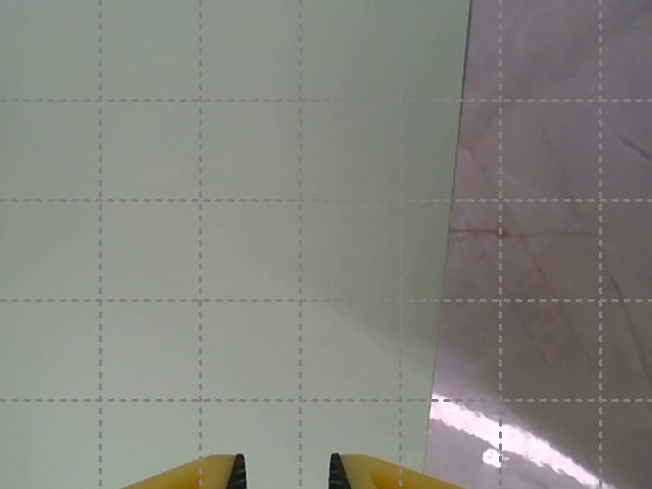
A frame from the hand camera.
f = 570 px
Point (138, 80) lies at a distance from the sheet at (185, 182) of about twenty-eight millimetres.
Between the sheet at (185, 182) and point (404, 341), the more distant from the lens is the sheet at (185, 182).
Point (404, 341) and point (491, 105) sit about forty-seven millimetres from each other.
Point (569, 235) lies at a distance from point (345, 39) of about fifty-three millimetres.
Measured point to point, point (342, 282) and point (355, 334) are eleven millimetres apart.
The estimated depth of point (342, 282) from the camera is one hundred eighteen millimetres.
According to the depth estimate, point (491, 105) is ninety-seven millimetres from the camera.
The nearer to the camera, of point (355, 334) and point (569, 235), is point (569, 235).
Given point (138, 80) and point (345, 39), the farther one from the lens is point (138, 80).
